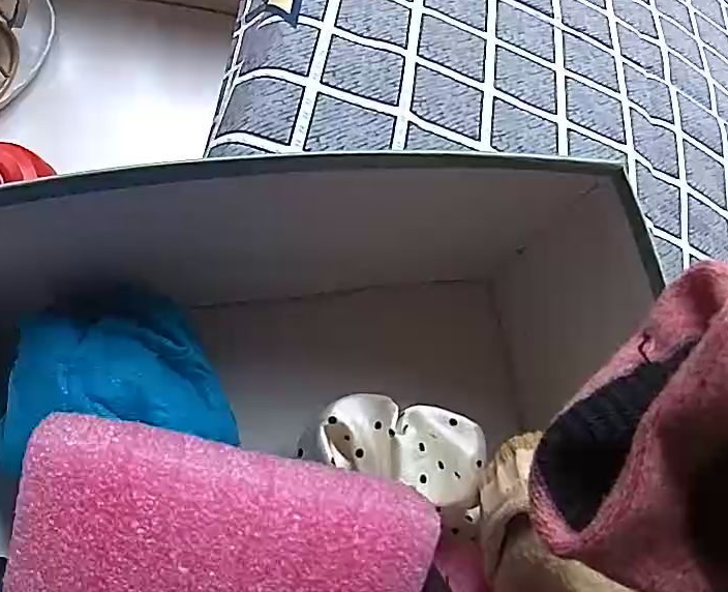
Input: what depth is the grey checked quilt located at (580,30) at
I need it in cm.
Output: 35.5
Input: please estimate depth for the spot located at (115,361)
I need it in cm.
Output: 16.8
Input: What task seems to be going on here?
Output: Packing or unpacking a box
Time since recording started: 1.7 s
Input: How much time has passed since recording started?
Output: 1.7 s
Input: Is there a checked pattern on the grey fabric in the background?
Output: Yes, the grey fabric has a pattern of white crossing lines.
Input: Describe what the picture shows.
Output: An open box holds a crinkled blue item, a pink foam-like block and white fabric with black dots, with a pinkish-red fabric item at the right and a grey checked cover behind.
